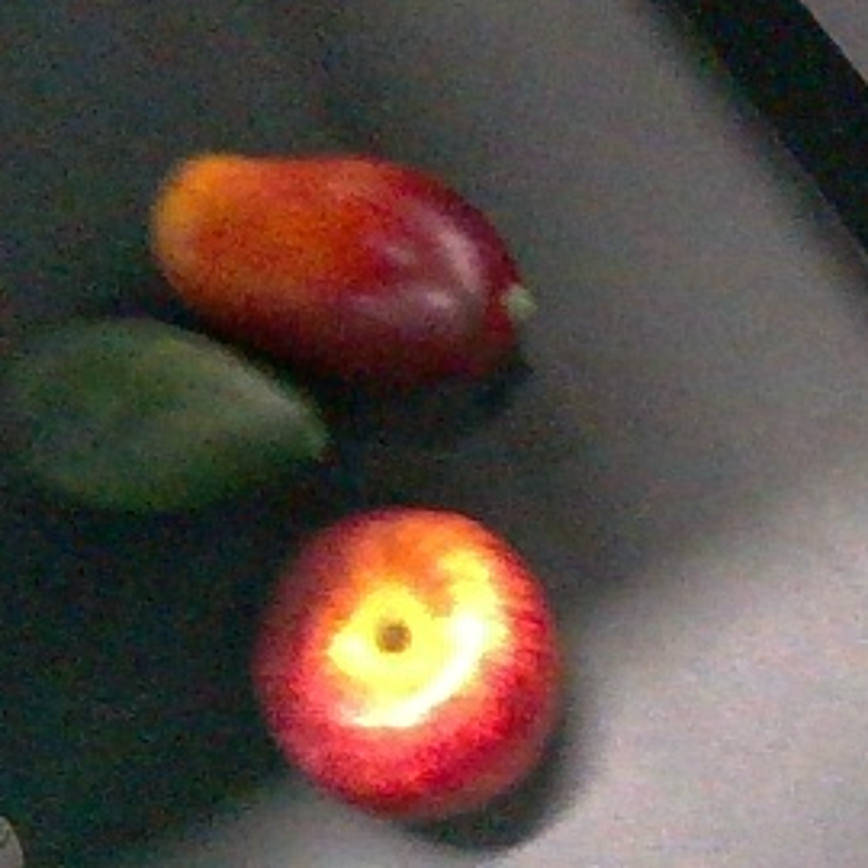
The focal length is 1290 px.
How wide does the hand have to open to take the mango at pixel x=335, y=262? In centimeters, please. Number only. 6.6
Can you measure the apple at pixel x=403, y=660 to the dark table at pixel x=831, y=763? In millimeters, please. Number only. 117
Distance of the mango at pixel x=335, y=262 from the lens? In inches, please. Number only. 13.8
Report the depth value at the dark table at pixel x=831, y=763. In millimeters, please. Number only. 334
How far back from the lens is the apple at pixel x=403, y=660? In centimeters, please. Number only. 30.9
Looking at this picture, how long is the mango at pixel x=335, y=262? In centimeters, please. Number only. 10.8
